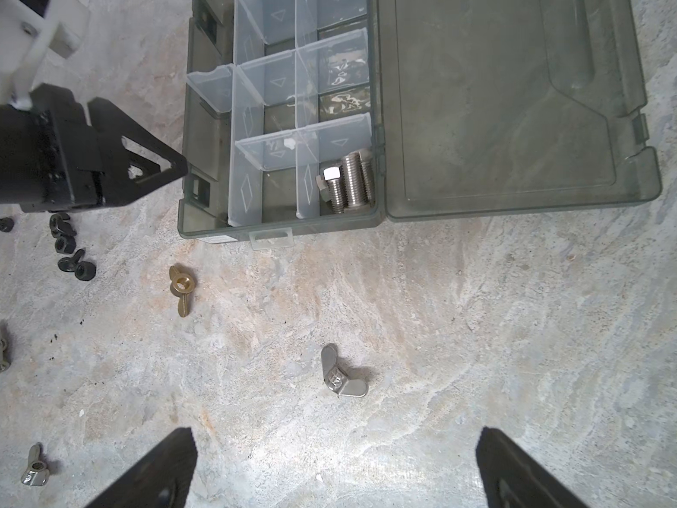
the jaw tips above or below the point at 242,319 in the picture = Below
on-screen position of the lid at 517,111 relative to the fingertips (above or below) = Above
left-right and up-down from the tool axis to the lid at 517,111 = Right by 16 cm, then up by 9 cm
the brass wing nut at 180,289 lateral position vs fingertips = Left by 16 cm
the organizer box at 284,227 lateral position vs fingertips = Left by 4 cm
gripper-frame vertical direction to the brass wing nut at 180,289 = Down
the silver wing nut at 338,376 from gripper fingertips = 17 cm
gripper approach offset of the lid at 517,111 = 23 cm
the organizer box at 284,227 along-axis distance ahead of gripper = 18 cm
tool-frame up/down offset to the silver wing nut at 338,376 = Down by 10 cm
